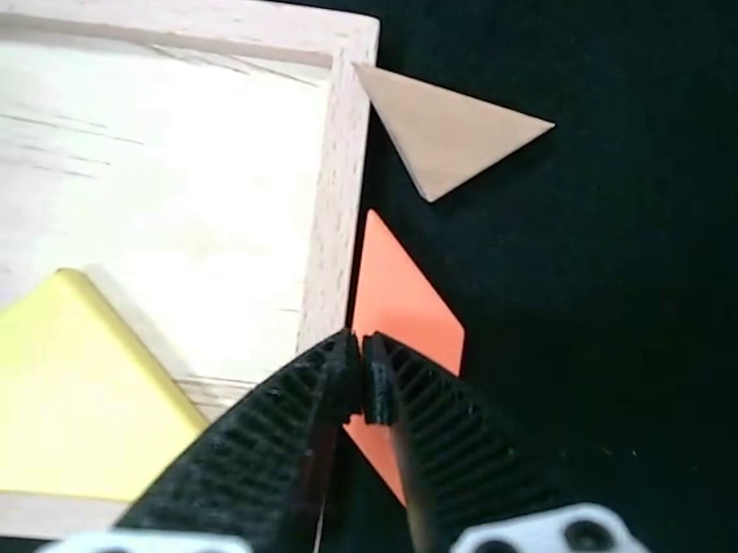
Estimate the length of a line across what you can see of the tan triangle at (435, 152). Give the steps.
Physical size ≈ 2.6 cm
Edge pixels: (422, 195), (455, 92)
Apparent size = √((455 − 422)² + (195 − 92)²) = 108 px
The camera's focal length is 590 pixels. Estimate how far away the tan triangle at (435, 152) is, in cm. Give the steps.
Distance from the camera = focal length × physical size ÷ apparent size = 590 × 2.6 ÷ 108 = 14.2 cm
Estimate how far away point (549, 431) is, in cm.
14.5
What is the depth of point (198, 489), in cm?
8.6
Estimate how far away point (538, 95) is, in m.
0.145
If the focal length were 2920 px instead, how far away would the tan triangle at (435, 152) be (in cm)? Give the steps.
Distance from the camera = focal length × physical size ÷ apparent size = 2920 × 2.6 ÷ 108 = 70.3 cm
